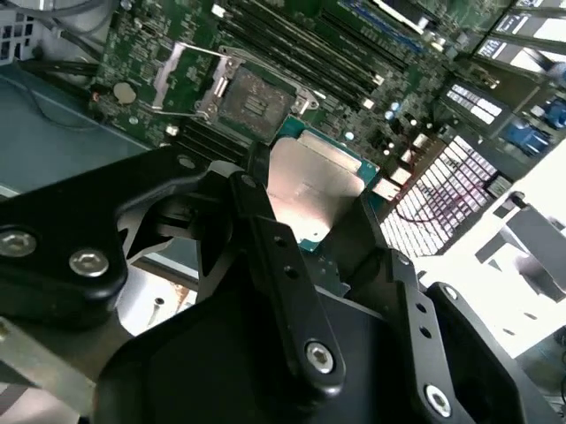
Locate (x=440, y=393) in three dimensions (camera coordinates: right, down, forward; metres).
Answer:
(0.031, 0.036, 0.068)

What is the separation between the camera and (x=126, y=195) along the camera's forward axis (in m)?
0.083

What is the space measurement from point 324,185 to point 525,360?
2.139 m

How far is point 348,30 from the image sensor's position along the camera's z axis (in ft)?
0.975

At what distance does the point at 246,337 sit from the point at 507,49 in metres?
0.352

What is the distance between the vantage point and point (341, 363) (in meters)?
0.063

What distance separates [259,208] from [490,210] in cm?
17.6

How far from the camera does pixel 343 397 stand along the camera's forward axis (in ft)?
0.210

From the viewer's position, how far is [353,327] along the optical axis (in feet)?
0.269

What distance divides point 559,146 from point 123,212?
220 millimetres

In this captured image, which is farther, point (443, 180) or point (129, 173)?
point (443, 180)

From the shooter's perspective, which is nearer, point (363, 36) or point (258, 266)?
point (258, 266)

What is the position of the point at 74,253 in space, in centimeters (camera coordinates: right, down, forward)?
(-3.8, 0.8, 6.3)

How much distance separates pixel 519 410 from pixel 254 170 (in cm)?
9.6

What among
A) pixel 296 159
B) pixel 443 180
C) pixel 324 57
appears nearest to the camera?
pixel 296 159

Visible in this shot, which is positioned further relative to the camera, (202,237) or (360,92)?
(360,92)

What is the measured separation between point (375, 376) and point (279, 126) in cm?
29.5

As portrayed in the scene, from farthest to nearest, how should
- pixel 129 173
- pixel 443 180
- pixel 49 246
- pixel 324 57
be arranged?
pixel 324 57
pixel 443 180
pixel 129 173
pixel 49 246

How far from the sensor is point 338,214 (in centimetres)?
15.4

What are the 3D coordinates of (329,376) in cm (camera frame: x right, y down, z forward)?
(0.8, 2.8, 5.9)

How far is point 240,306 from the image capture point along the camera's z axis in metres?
0.074

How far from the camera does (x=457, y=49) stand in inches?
11.87

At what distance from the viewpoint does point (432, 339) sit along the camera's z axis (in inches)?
3.22
